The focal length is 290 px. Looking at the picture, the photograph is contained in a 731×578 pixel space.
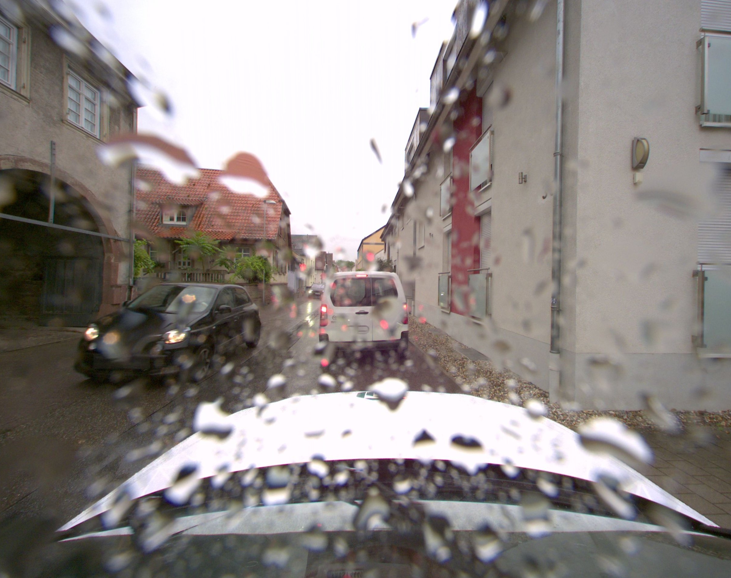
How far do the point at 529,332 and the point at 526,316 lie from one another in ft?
0.83

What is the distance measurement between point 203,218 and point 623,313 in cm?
2186

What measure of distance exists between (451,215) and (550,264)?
4.89m

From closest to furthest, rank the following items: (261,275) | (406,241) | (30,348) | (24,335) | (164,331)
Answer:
1. (164,331)
2. (30,348)
3. (24,335)
4. (406,241)
5. (261,275)

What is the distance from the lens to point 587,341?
358cm

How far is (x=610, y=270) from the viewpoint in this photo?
359cm

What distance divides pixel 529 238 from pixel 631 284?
1.41 m

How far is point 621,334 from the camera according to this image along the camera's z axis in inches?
141

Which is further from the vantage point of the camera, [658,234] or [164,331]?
[164,331]

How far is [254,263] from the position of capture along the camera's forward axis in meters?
17.0

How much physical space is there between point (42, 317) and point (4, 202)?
3250 millimetres

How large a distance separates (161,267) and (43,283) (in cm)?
1074

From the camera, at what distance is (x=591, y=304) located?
11.8 feet

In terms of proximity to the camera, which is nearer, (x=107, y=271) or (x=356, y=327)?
(x=356, y=327)

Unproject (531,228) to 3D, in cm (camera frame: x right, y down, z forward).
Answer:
(260, -93, 446)

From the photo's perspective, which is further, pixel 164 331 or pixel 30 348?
pixel 30 348

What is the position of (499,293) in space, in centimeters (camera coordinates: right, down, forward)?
(255, 8, 549)

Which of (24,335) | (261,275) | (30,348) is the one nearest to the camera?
(30,348)

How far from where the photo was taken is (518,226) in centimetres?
485

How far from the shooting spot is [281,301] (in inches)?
934

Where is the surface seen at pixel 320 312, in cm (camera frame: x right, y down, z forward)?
(-84, 44, 563)

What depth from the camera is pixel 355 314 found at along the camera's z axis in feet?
18.3

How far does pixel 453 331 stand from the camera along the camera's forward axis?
322 inches
